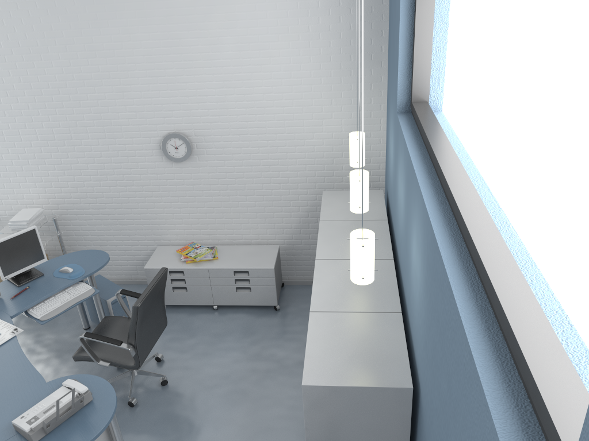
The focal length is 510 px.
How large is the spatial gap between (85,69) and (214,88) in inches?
44.8

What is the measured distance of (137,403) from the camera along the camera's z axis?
12.8ft

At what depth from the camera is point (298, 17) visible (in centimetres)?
408

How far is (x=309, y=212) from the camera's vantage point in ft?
15.9

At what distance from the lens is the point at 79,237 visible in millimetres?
5236

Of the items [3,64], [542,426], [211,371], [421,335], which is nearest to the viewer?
[542,426]

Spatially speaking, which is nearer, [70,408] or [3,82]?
[70,408]

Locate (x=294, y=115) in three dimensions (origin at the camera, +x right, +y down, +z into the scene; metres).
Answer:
(0.00, -0.92, 4.44)

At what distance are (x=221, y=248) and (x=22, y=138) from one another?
213cm

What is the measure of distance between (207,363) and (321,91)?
2482 millimetres

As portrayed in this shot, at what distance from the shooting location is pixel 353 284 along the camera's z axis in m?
3.16

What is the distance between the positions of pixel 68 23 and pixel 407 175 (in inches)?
127

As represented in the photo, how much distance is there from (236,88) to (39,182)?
7.28 feet

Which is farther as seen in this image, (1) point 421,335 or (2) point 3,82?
(2) point 3,82

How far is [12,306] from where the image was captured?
12.6ft

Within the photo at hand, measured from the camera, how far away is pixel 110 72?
4419 millimetres

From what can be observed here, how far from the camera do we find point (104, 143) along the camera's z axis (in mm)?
4734

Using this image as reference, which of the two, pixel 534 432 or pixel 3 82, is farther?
pixel 3 82

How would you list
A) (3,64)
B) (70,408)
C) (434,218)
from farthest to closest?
(3,64)
(70,408)
(434,218)

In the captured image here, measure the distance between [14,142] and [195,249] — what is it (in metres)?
1.98

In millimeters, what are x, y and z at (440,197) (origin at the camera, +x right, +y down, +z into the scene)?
(631, -98, 2208)

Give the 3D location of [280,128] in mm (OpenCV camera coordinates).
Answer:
(-125, -816, 4507)

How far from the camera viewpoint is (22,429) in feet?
8.86
